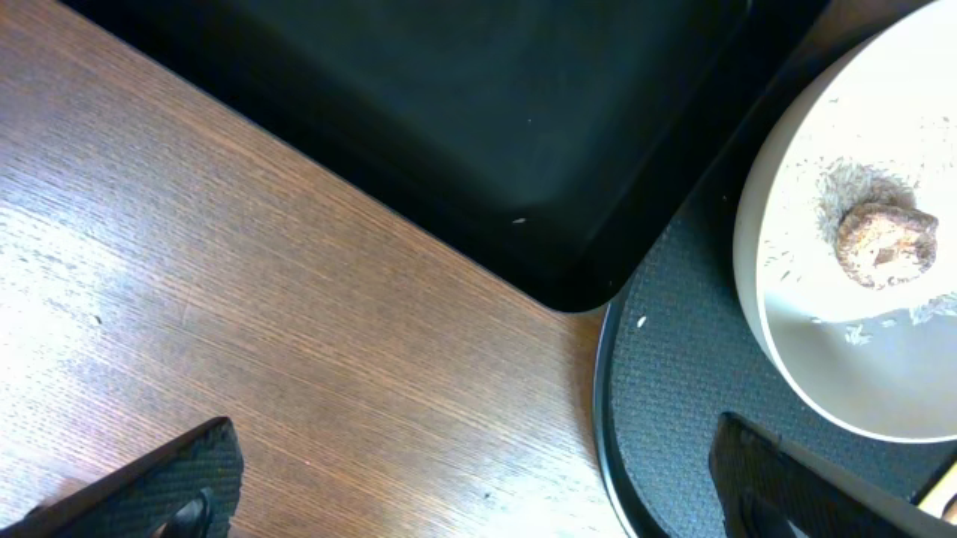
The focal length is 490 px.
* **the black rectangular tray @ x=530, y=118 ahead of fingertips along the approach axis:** 0.168 m.
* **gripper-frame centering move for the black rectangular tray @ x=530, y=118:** 0.024 m to the right / 0.036 m up.
